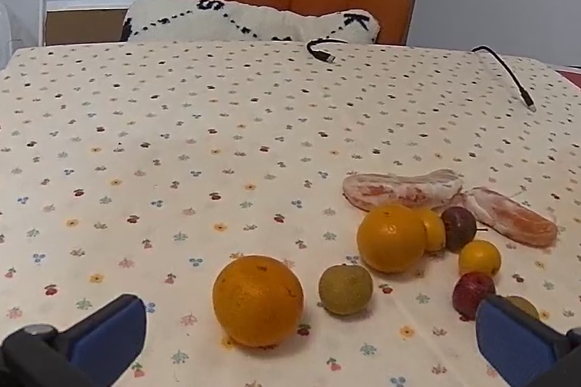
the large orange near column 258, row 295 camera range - 22.0 cm
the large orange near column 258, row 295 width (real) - 4.0 cm
